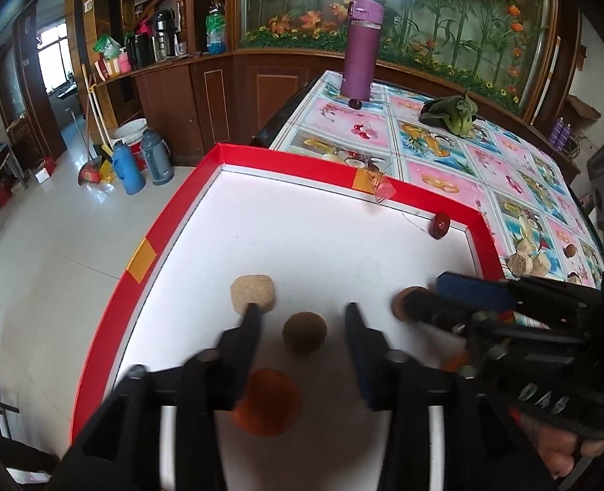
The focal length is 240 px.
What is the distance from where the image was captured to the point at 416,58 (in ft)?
2.932

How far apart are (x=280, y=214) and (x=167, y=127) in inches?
58.90

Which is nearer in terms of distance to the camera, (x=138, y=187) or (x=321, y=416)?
(x=321, y=416)

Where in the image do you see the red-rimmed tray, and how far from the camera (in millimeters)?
(145, 261), 131 millimeters

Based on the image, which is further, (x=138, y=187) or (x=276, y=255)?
(x=138, y=187)

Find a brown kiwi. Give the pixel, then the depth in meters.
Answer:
(304, 331), 0.117 meters

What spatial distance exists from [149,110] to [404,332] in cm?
166.8

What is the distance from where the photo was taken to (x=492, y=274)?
6.30 inches

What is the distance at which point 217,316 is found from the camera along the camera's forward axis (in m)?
0.134

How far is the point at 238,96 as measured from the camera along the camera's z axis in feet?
3.904

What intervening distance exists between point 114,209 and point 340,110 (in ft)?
4.971

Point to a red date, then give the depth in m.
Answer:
(439, 225), 0.190 m

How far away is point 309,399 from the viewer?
0.365 feet

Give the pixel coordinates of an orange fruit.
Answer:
[268,402]

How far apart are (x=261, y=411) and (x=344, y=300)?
0.086 metres

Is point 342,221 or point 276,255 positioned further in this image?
point 342,221

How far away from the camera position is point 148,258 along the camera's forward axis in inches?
5.26

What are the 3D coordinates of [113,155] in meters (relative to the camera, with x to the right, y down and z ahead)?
(-1.116, -0.539, 1.054)

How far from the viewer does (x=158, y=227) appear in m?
0.140

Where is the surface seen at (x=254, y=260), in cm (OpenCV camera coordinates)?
(-3.2, 1.0, 16.1)

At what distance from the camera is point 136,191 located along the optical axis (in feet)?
4.213
